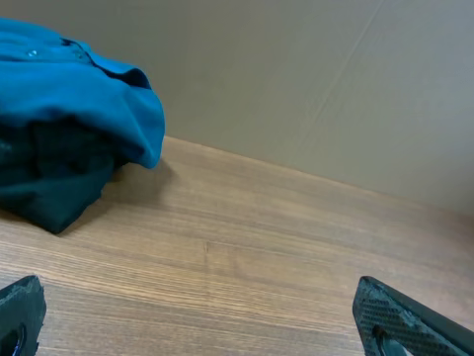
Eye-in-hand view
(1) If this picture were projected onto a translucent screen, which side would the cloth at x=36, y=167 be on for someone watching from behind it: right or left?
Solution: right
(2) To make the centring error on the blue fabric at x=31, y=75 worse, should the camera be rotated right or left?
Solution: right
